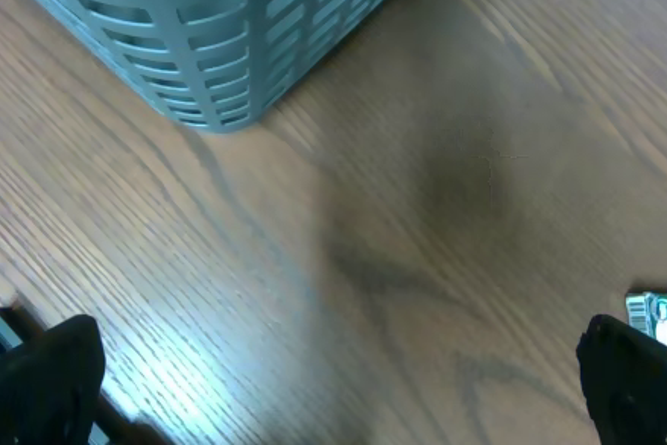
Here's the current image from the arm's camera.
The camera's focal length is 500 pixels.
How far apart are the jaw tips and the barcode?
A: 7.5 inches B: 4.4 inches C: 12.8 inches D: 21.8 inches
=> C
